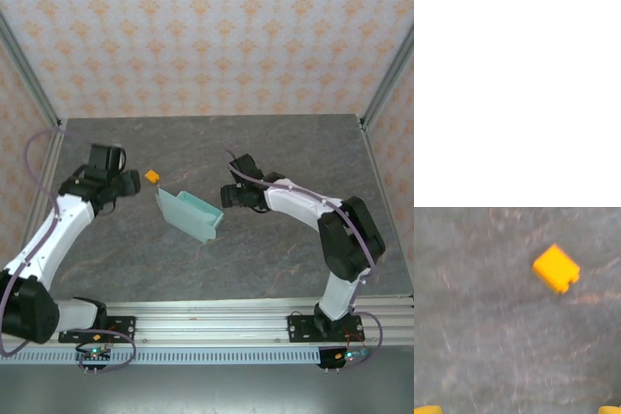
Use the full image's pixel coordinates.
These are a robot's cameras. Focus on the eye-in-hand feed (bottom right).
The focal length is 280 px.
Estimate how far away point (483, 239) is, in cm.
30.6
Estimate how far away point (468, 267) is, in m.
0.297
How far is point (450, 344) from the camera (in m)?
0.276
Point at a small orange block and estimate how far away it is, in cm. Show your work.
Position in the image: (556, 268)
Edges: (545, 281), (569, 256)
Size in pixels = √((569 - 545)² + (281 - 256)²) = 35 px
Physical size ≈ 3.6 cm
Distance = focal length × physical size / size in pixels = 280 × 3.6 / 35 = 28.8 cm
